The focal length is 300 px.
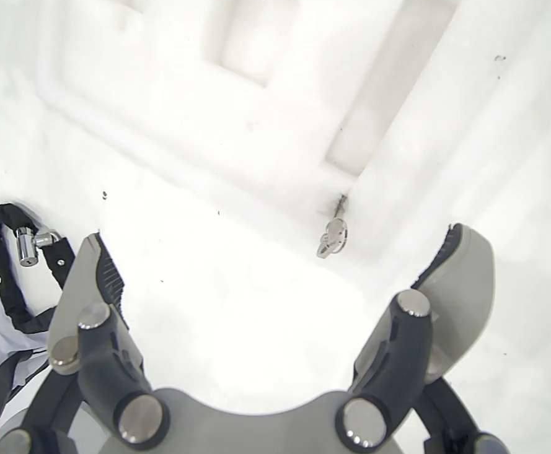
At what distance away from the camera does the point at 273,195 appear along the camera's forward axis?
0.626ft

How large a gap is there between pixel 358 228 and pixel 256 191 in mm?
68

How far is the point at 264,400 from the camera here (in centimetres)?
31.3

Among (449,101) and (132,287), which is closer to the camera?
(449,101)

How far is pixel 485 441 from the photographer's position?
70 millimetres

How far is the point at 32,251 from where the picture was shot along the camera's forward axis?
322 mm

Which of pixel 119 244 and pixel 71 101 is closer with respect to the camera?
pixel 71 101

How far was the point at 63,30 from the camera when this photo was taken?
0.20 meters

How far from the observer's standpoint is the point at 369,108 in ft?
0.52

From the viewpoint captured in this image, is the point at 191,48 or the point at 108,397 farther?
the point at 191,48

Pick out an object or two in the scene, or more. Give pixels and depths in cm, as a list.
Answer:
- white foam tray (64, 88): 21.5 cm
- small silver key (334, 237): 18.0 cm

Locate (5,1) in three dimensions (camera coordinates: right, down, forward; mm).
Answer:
(-264, -220, 250)

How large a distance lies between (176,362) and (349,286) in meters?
0.24

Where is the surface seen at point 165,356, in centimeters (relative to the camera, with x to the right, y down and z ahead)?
(-13.2, 15.4, 35.1)

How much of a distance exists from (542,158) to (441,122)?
0.07 m

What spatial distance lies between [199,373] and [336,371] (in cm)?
16.3

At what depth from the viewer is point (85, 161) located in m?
0.29

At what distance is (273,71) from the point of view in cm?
16.8
